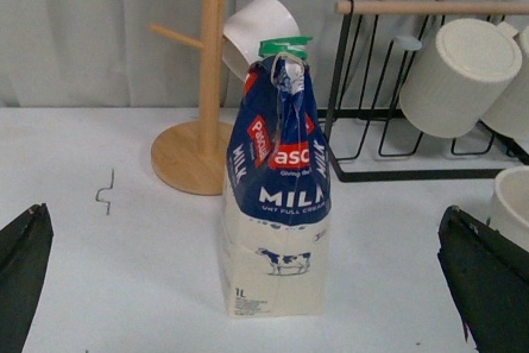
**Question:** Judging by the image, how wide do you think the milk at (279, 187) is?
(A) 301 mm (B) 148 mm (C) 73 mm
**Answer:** (C) 73 mm

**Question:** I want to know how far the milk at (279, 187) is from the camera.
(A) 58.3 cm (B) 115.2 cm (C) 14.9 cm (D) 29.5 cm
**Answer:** (D) 29.5 cm

